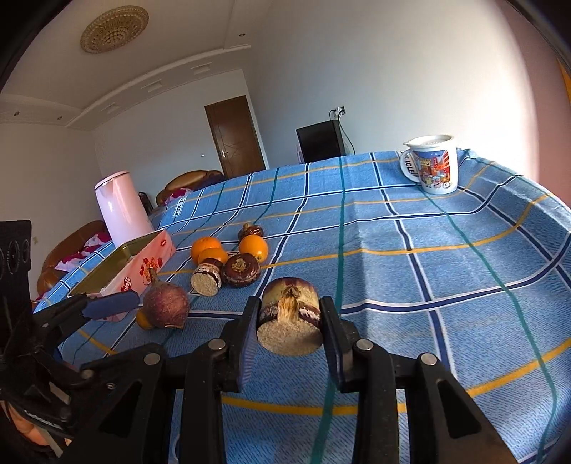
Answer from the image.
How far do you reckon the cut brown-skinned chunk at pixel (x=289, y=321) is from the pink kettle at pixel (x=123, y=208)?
It comes to 0.593 m.
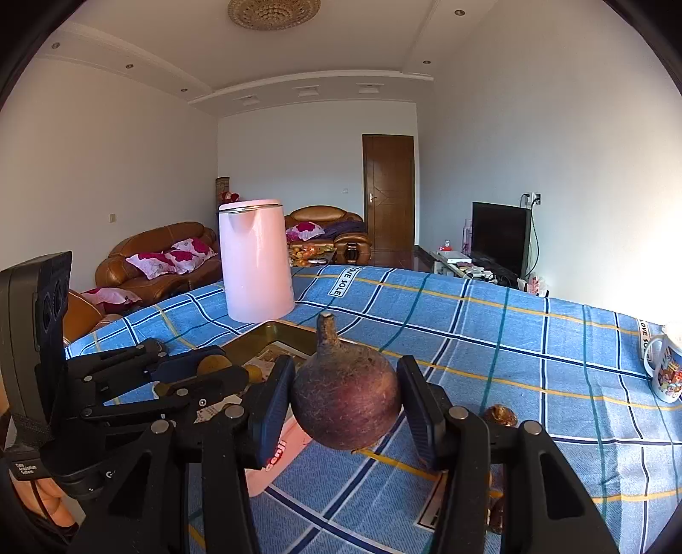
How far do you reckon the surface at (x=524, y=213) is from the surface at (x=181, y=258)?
It comes to 2.905 m.
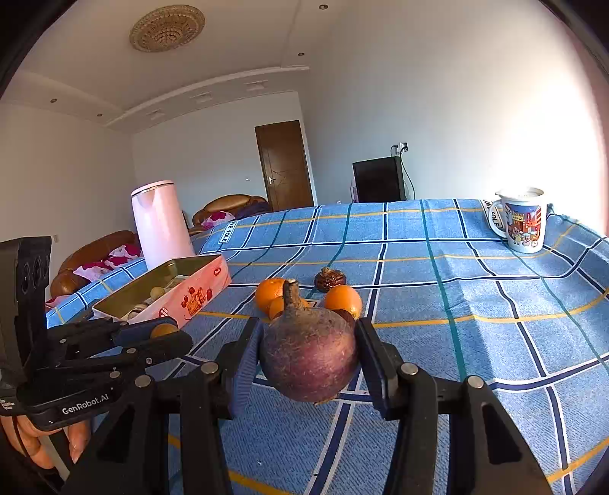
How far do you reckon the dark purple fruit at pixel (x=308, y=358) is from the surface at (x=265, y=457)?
It comes to 0.081 m.
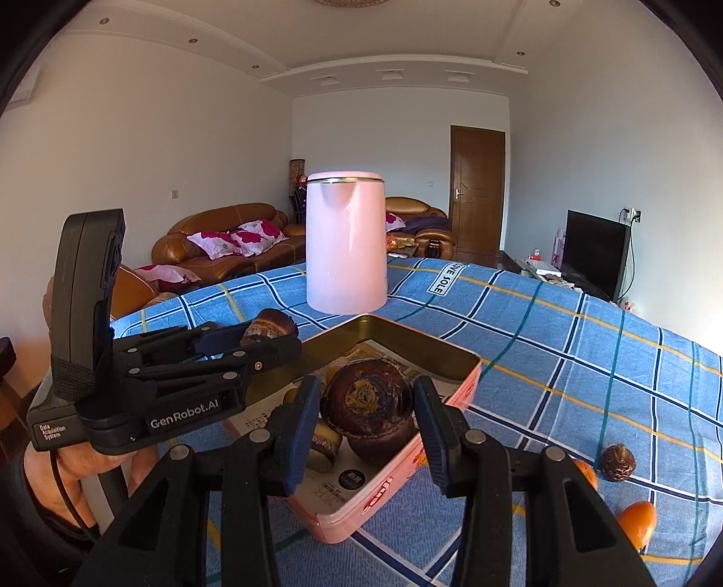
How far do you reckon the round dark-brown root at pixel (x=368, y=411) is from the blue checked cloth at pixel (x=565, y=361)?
It comes to 0.309 m.
